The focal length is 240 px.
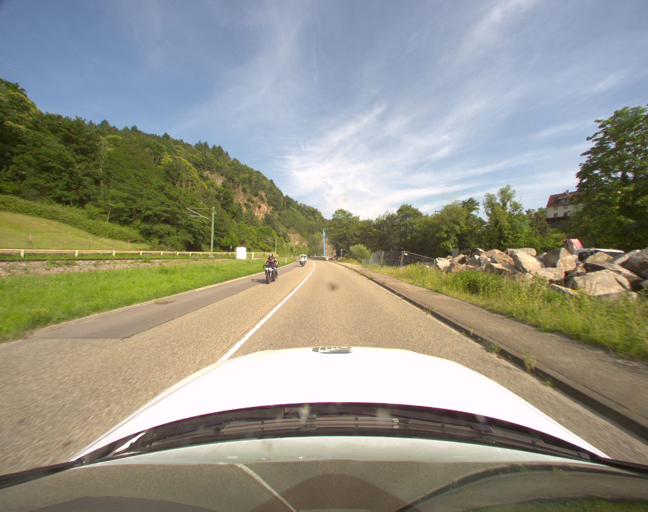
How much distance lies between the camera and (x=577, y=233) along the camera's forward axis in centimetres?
2543

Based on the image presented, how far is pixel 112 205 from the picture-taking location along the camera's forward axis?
143 feet

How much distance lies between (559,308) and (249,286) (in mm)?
11685

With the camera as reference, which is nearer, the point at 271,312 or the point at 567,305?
the point at 567,305

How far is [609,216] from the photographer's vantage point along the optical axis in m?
21.3

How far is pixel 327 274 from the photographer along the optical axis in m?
19.4

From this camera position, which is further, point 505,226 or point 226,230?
point 226,230

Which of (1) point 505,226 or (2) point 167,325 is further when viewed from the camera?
(1) point 505,226

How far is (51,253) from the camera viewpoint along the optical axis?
2433 cm

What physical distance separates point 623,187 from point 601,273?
19205 mm

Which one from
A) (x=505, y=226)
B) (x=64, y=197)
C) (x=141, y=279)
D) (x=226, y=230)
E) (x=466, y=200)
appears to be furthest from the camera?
(x=226, y=230)

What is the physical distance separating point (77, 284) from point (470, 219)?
42.1 m

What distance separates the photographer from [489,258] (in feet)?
41.1

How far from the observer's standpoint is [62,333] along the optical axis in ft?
16.3

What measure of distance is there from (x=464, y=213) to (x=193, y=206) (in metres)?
48.1

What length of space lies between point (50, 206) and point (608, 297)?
67.6 meters

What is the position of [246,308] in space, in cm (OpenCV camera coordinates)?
(-242, 159, 720)

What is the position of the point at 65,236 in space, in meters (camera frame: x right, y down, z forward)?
(-37.14, -2.52, 34.25)

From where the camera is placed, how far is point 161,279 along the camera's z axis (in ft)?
38.8

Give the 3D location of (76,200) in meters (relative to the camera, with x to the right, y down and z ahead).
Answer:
(-47.21, -10.07, 45.50)

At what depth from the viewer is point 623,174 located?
2062 centimetres

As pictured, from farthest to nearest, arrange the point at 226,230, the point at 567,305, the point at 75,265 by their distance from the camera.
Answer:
the point at 226,230
the point at 75,265
the point at 567,305

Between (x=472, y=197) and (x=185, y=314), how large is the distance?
148 ft
